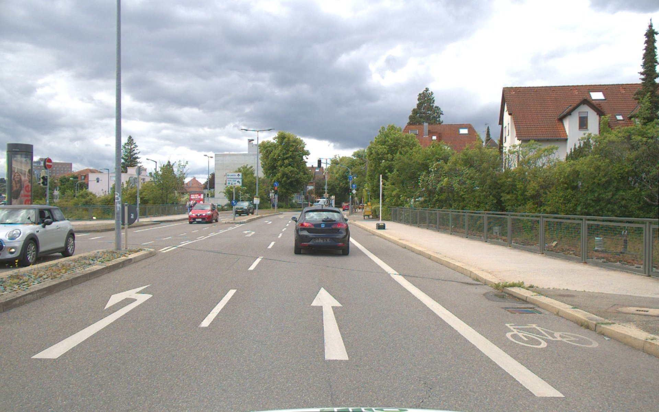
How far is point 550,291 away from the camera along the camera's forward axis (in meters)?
9.46

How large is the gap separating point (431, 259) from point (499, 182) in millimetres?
23768

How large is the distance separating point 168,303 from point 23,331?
2183 mm

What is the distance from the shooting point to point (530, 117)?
1860 inches

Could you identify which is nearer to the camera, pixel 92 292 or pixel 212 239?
pixel 92 292

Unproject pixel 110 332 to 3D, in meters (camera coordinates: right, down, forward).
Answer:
(-2.63, 1.45, 6.48)

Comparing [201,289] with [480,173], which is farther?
[480,173]

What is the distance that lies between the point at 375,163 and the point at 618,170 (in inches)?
793

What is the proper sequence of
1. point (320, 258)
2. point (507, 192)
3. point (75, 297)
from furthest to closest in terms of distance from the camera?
point (507, 192)
point (320, 258)
point (75, 297)

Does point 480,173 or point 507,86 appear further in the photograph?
point 507,86

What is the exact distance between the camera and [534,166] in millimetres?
36718

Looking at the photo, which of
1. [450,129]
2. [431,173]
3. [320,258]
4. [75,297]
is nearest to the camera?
[75,297]

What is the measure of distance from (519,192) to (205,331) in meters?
34.0

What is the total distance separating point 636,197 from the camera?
1326 inches

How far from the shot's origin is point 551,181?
35.7m

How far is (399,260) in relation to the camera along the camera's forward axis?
15.5m

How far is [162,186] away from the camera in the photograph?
67.6 metres

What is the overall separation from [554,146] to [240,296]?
32.4 metres

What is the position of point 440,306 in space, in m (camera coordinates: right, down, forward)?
(1.64, 1.54, 8.59)

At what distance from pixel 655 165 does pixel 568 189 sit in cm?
490

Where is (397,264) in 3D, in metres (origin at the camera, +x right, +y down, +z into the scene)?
(1.64, 1.54, 14.52)

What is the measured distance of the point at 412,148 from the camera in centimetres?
4943

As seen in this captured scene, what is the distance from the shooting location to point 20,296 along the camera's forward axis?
800cm
